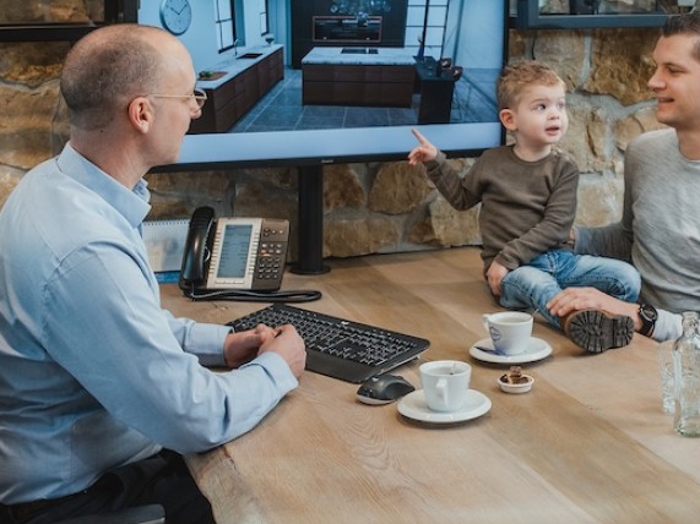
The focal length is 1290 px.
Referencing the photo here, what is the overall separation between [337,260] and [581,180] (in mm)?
736

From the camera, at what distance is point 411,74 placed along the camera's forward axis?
323 cm

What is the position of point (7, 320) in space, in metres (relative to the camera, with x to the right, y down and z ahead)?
(-0.51, 0.09, 1.99)

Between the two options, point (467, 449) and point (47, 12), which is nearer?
point (467, 449)

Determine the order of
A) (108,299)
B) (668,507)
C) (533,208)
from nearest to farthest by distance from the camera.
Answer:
1. (668,507)
2. (108,299)
3. (533,208)

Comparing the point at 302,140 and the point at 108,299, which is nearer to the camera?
the point at 108,299

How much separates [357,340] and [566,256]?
66 centimetres

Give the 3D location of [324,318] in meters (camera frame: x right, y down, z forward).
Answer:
(-0.05, 0.11, 2.61)

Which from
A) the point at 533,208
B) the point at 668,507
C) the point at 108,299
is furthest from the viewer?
the point at 533,208

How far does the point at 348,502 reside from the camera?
168 centimetres

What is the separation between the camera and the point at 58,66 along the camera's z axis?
3.19 meters

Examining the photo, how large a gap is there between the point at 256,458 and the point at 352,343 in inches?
22.7

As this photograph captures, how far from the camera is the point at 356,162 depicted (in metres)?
3.24

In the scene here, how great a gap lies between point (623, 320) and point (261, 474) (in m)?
0.84

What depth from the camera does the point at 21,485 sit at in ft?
6.66

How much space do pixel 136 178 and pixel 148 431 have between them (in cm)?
48

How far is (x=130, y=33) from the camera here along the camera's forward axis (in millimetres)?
2183

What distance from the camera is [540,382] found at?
2.16 m

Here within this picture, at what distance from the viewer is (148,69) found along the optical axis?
7.04ft

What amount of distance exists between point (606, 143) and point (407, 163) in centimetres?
58

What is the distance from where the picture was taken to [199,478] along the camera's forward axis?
6.18 ft

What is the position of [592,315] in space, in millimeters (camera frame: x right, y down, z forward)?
(441, 97, 2326)

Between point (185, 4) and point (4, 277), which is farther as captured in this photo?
point (185, 4)
